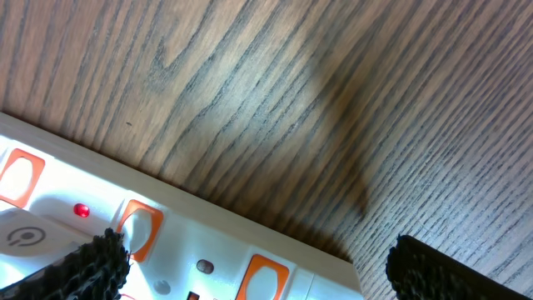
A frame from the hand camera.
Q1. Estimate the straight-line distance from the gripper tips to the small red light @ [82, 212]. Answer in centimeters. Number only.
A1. 7.4

